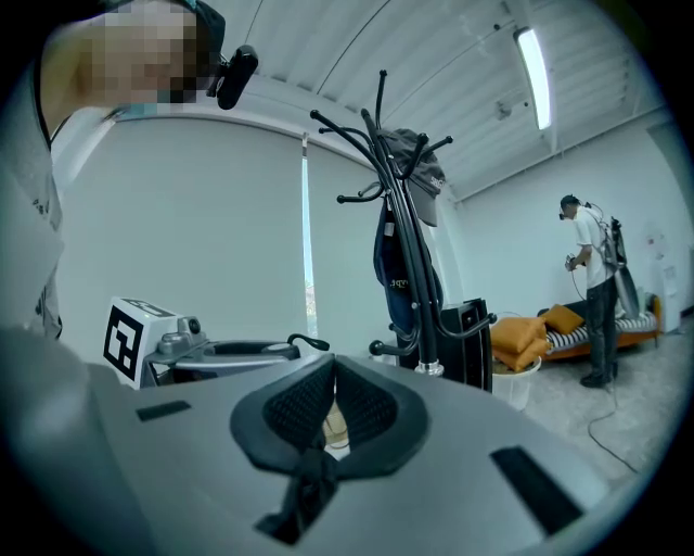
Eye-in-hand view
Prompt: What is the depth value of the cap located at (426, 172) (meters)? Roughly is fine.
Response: Around 0.33 meters

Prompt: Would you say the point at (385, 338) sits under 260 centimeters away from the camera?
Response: Yes

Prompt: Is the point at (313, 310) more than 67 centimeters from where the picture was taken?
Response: Yes

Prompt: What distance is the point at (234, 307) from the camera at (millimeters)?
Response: Around 681 millimeters

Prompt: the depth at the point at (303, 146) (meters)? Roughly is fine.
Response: Around 1.13 meters

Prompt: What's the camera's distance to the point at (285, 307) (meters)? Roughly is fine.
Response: Around 0.81 meters

